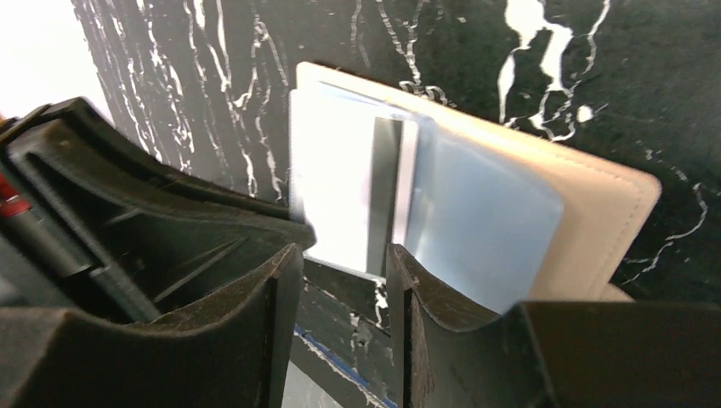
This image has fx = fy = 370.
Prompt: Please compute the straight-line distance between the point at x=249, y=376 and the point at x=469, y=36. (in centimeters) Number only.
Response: 12.3

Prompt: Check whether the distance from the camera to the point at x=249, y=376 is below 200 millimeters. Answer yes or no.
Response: Yes.

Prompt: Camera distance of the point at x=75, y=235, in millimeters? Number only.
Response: 134

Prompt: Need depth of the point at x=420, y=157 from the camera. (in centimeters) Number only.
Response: 15.1

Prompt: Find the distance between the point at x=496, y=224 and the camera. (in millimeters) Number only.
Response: 136

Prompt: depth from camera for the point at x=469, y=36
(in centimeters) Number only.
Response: 12.6

